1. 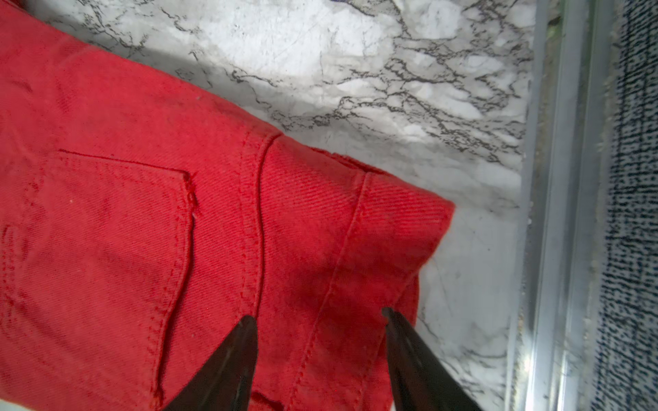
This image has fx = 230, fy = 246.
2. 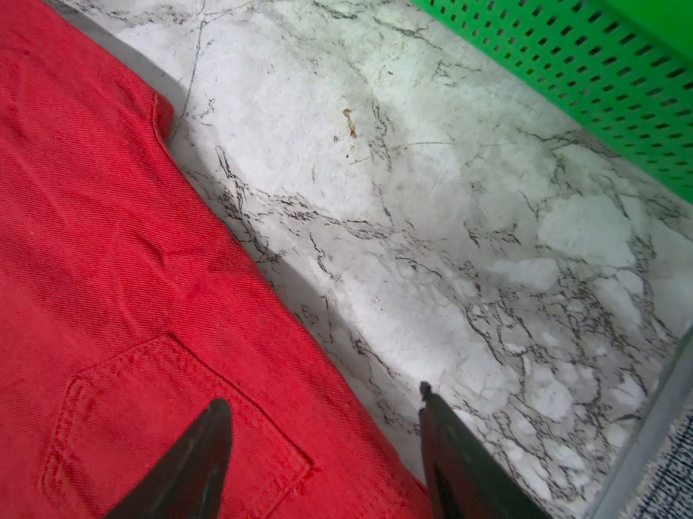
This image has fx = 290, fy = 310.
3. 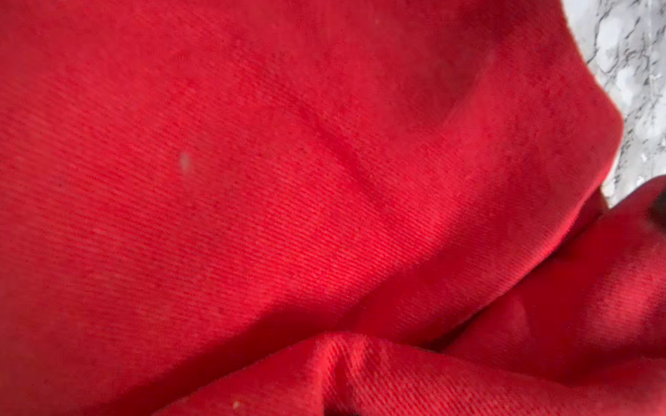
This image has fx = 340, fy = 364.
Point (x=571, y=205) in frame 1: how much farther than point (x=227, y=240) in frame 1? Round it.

2 cm

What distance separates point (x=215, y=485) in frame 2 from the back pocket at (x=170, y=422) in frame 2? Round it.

12 cm

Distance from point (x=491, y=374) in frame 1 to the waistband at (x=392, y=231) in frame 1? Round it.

10 cm

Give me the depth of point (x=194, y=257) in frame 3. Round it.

9 cm

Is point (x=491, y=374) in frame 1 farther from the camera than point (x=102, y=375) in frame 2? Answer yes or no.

No

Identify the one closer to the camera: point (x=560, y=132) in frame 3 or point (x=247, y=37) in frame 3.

Point (x=247, y=37) in frame 3

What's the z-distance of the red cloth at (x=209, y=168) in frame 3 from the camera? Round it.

9 cm

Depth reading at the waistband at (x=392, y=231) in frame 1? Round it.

9 cm

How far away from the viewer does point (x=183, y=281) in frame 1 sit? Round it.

12 cm

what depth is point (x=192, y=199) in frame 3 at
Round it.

9 cm

